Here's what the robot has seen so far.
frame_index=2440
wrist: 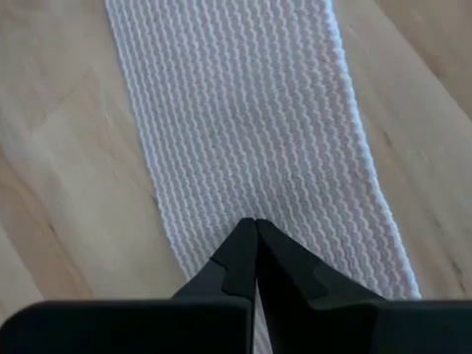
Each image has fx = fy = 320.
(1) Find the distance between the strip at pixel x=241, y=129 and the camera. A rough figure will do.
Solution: The depth is 4 inches.
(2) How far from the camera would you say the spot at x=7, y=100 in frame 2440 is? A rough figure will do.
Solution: The depth is 5 inches.
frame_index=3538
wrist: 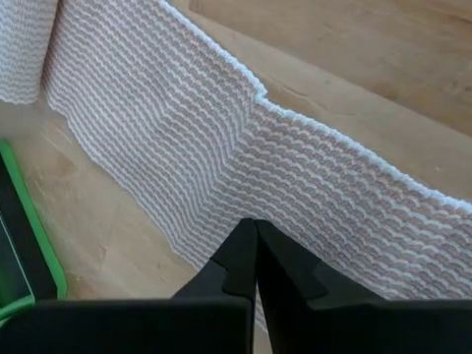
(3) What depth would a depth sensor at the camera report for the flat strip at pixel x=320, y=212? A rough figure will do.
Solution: Roughly 4 inches from the viewpoint.
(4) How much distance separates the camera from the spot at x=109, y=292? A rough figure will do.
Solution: I'd say 7 inches.
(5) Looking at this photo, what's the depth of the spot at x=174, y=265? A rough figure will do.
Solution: About 5 inches.
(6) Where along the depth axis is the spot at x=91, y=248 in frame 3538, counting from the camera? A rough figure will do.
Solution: It's roughly 7 inches from the lens.
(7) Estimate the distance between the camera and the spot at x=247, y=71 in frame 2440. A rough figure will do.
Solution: Roughly 4 inches.
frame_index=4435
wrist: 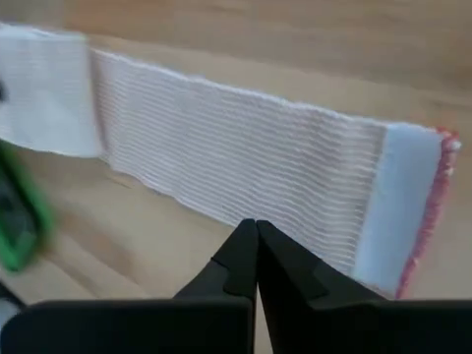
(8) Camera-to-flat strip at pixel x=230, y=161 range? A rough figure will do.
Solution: Roughly 7 inches.
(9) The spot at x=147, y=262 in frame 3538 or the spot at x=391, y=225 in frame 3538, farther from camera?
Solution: The spot at x=147, y=262 in frame 3538, by depth.
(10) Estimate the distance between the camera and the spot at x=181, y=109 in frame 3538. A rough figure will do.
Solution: About 5 inches.
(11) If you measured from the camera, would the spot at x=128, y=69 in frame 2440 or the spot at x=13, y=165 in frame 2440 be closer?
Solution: Closer: the spot at x=128, y=69 in frame 2440
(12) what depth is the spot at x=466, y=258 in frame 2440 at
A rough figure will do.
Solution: Its depth is about 4 inches.
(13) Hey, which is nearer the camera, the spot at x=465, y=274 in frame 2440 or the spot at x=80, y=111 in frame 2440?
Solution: The closer one is the spot at x=465, y=274 in frame 2440.
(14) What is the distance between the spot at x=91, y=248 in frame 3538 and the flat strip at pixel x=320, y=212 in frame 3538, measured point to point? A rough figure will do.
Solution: About 5 inches, straight-line.
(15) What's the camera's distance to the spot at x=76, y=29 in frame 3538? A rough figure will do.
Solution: The camera is 5 inches from the spot at x=76, y=29 in frame 3538.
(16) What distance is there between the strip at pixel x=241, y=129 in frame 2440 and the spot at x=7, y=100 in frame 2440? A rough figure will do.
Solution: Best guess: 4 inches.
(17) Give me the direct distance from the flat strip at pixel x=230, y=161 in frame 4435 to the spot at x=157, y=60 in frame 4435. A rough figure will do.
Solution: roughly 3 inches
